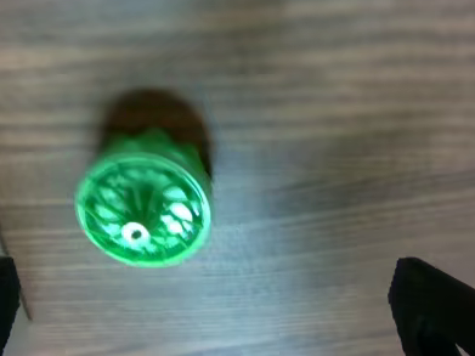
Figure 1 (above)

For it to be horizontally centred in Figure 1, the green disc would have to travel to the right.
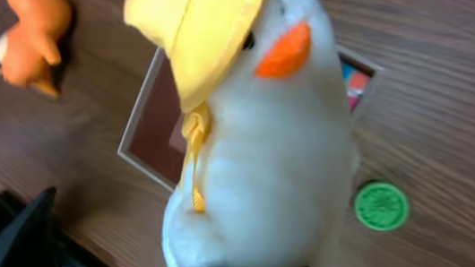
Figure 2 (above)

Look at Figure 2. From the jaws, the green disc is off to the right as seen in the photo.
